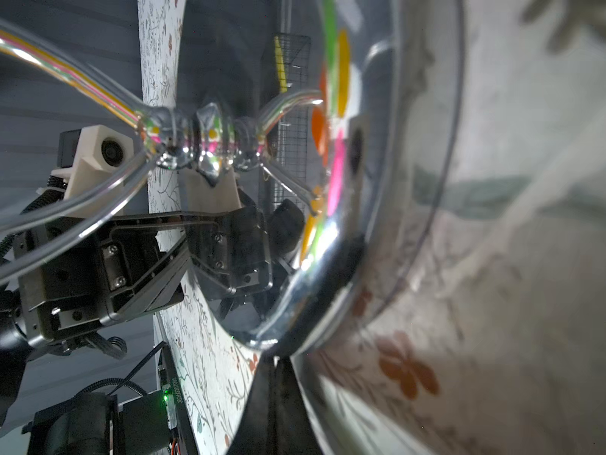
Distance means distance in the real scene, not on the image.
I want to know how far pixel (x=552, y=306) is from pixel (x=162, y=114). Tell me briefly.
Straight-line distance, pixel (x=552, y=306) to pixel (x=162, y=114): 9.8 centimetres.

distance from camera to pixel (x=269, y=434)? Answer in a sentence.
In this image, the depth of pixel (x=269, y=434) is roughly 6.0 centimetres.

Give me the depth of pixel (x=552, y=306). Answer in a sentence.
From where the picture was taken, pixel (x=552, y=306) is about 4.2 centimetres away.

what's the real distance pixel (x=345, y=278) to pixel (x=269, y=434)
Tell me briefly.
Between pixel (x=345, y=278) and pixel (x=269, y=434), the distance is 3.9 centimetres.

